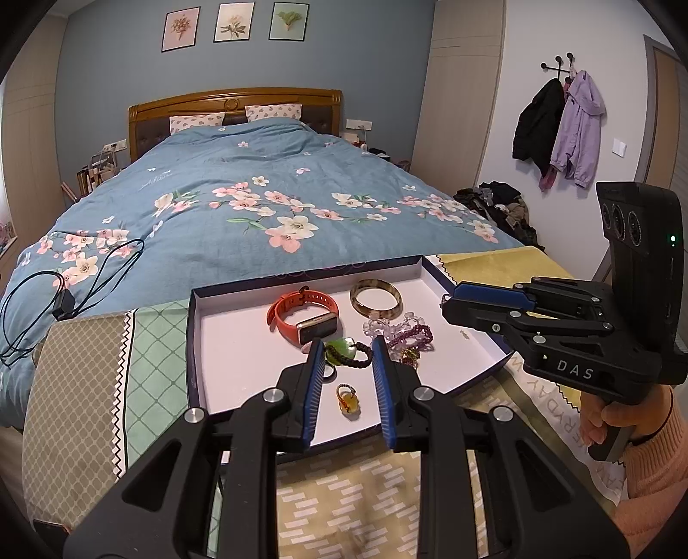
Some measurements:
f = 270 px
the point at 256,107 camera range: 160.9 cm
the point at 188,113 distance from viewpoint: 146.8 cm
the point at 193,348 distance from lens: 20.4 cm
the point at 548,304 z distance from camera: 14.8 cm
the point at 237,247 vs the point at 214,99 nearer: the point at 237,247
